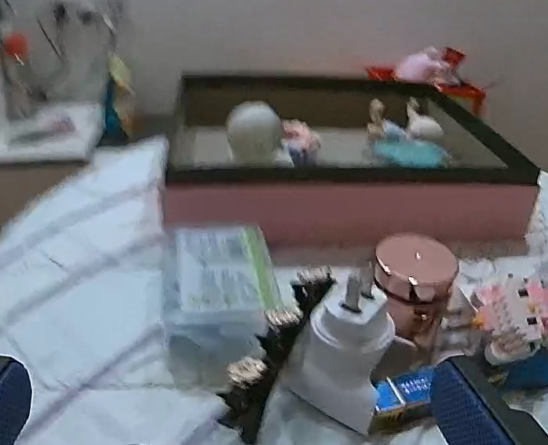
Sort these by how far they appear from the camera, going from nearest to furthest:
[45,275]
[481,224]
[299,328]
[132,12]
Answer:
1. [299,328]
2. [45,275]
3. [481,224]
4. [132,12]

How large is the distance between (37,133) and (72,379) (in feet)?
3.685

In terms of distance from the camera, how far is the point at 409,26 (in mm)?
1401

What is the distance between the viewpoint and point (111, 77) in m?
1.191

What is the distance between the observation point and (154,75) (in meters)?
1.386

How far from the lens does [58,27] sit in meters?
1.249

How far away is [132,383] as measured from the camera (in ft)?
0.700

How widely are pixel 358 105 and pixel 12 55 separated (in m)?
1.096

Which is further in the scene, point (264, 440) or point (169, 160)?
point (169, 160)

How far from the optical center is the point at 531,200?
33.5cm

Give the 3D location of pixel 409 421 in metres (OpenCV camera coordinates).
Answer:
(0.064, 0.091, 0.203)

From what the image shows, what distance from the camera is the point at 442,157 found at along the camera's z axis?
0.388m

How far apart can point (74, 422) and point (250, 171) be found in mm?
179

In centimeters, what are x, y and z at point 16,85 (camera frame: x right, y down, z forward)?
(-72.5, -39.6, 120.1)

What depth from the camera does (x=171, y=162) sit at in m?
0.312

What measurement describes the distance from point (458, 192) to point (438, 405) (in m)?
0.244

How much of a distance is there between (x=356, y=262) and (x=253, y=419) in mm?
148

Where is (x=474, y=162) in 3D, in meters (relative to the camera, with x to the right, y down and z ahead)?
(0.186, -0.054, 0.419)

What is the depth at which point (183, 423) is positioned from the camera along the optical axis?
19.7 cm

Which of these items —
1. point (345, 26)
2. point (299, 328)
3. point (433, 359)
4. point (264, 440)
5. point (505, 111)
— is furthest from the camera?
point (505, 111)

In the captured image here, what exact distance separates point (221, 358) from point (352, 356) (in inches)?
2.61

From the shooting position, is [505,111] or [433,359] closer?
[433,359]

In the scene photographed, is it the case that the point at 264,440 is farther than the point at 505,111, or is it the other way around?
the point at 505,111
